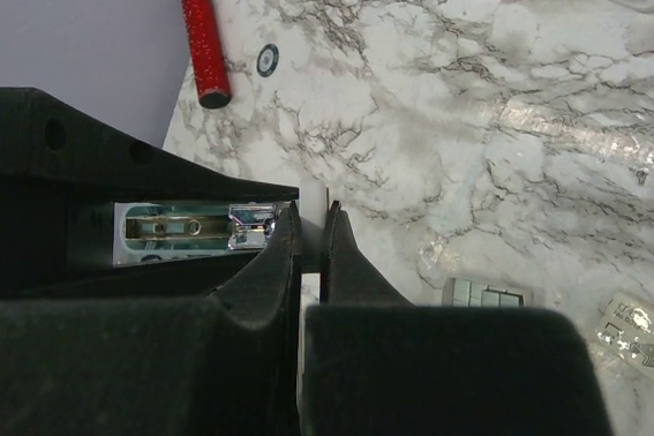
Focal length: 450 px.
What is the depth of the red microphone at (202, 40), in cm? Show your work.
Real size ≈ 3.8 cm
Endpoints: (190, 43), (218, 38)
Size in pixels = √((218 − 190)² + (43 − 38)²) = 28 px
Depth = focal length × real size / size in pixels = 450 × 3.8 / 28 = 61.1 cm
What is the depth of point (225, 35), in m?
0.62
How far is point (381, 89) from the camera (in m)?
0.40
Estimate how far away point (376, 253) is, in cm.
37.7
